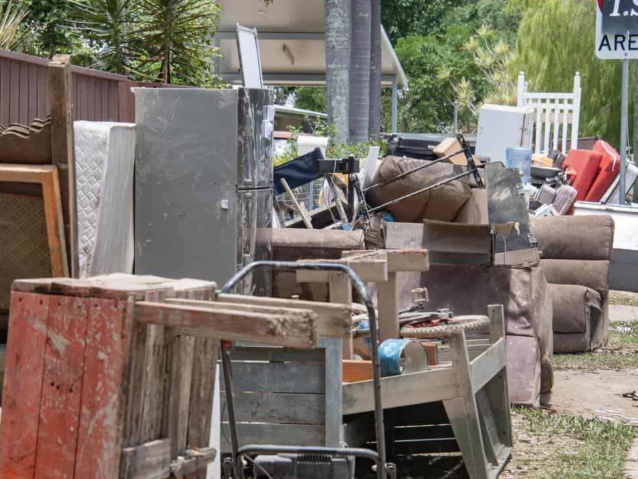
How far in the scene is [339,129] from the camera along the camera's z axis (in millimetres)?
25471

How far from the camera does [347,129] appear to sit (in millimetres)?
25722

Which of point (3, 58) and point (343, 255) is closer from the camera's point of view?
point (343, 255)

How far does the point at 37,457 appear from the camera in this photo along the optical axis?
5.31m

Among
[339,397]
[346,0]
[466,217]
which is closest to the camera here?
[339,397]

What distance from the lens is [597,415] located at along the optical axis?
45.1ft

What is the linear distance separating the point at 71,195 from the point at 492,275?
7.24 meters

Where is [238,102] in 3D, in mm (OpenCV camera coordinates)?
(-506, -856, 11653)

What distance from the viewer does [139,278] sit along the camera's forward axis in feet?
19.3

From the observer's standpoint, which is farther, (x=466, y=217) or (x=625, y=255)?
(x=625, y=255)

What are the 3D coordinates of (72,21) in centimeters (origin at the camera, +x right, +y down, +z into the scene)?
(-289, -255, 2181)

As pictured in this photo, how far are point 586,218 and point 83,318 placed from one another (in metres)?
15.0

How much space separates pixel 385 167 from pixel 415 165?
0.27 meters

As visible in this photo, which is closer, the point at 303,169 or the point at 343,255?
the point at 343,255

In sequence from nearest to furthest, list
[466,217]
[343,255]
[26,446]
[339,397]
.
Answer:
1. [26,446]
2. [339,397]
3. [343,255]
4. [466,217]

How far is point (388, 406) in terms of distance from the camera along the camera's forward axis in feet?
30.4

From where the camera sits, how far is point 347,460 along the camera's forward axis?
755 centimetres

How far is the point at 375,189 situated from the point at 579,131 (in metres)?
34.4

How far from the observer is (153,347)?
5.20 meters

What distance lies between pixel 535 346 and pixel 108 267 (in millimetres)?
4008

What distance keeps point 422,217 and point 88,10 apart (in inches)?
275

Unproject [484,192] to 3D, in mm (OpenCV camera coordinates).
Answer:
(1321, -373, 14822)

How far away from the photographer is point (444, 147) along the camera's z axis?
22.5 metres
